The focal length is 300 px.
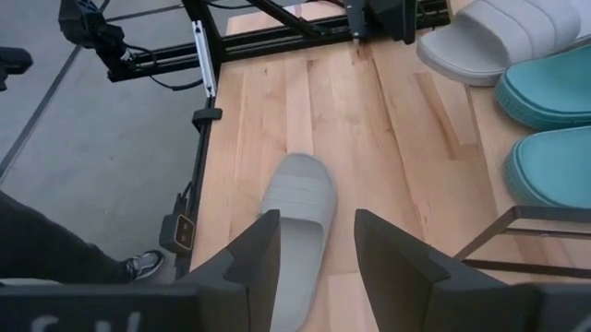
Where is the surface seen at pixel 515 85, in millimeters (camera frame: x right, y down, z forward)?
(212, -79, 279)

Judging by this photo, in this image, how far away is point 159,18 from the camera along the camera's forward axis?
2.506 metres

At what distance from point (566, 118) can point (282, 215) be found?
1.007 ft

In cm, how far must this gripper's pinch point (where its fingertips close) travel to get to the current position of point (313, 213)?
28.8

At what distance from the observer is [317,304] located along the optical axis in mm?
382

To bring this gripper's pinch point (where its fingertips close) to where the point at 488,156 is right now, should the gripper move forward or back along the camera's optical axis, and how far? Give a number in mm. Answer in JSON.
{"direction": "forward", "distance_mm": 172}

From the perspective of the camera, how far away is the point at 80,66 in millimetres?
2356

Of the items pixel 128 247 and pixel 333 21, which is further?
pixel 128 247

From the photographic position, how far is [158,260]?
1258 mm

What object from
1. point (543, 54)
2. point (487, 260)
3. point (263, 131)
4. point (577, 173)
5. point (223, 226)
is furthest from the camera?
point (263, 131)

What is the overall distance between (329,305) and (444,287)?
0.358 m

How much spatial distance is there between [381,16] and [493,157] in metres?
0.183

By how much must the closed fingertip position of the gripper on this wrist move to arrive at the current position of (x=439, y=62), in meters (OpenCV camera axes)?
(0.152, -0.136, 0.218)

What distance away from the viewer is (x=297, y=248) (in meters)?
0.425

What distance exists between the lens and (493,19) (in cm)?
30.5

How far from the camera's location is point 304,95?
59.0 cm

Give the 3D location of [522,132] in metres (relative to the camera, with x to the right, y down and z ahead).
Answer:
(0.220, -0.034, 0.281)

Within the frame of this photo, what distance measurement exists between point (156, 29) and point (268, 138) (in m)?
2.419

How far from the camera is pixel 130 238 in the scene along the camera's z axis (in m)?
1.394

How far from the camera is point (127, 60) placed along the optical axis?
0.721m

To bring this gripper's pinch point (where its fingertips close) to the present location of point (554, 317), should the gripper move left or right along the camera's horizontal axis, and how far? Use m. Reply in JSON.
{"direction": "right", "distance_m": 0.021}

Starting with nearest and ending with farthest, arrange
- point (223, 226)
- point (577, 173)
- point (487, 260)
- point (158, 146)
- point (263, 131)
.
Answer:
1. point (577, 173)
2. point (487, 260)
3. point (223, 226)
4. point (263, 131)
5. point (158, 146)

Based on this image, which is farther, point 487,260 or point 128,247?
point 128,247

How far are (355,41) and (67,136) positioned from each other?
2.031 metres

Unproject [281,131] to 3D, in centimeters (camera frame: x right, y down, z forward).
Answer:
(-2.2, -6.8, 55.2)

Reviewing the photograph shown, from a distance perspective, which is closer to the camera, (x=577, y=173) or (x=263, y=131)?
(x=577, y=173)

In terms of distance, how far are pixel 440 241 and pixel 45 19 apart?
13.438ft
